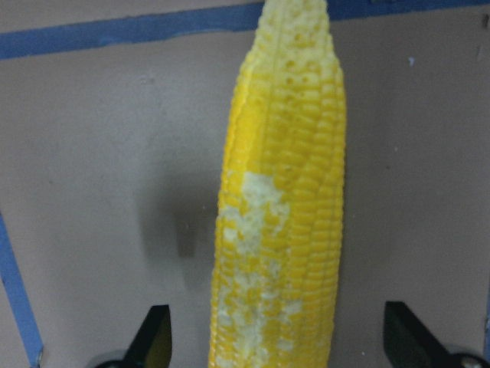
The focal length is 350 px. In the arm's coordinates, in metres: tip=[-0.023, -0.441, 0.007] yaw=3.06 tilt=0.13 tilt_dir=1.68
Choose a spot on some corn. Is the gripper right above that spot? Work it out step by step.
Corn: at (279, 220)
Going straight down, the gripper lands at: (274, 312)
Error right in the image ~ 0.000 m
Error up in the image ~ 0.054 m
Image right, in the arm's axes = (cos(yaw), sin(yaw)) = (cos(3.06), sin(3.06)) = (-0.997, 0.082)
Image up, in the arm's axes = (-sin(yaw), cos(yaw)) = (-0.082, -0.997)
Move = error right * image right + error up * image up = 0.000 * (-0.997, 0.082) + 0.054 * (-0.082, -0.997) = (-0.004, -0.054) m
New position = tip + move = (-0.023, -0.441) + (-0.004, -0.054) = (-0.027, -0.495) m
Distance to move = sqrt((-0.004)**2 + (-0.054)**2) = 0.054 m
Lined up (within 0.02 m)? 0.054 >= 0.02, so no
